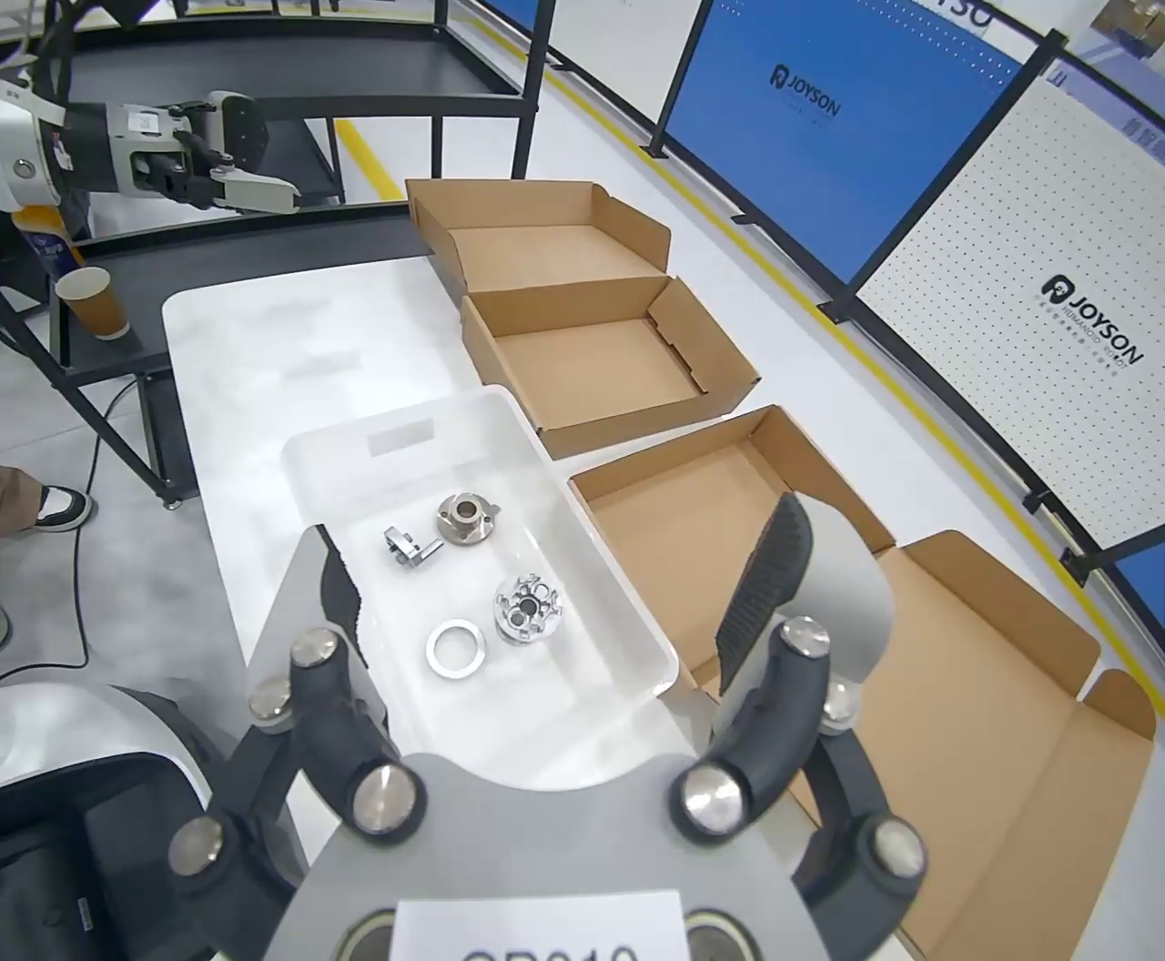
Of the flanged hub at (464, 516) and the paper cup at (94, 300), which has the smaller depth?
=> flanged hub
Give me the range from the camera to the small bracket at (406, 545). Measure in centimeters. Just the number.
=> 38.7
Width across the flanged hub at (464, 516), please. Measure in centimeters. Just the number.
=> 5.4
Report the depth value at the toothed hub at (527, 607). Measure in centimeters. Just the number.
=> 38.7
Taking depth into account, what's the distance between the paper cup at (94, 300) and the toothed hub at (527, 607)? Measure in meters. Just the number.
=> 0.811
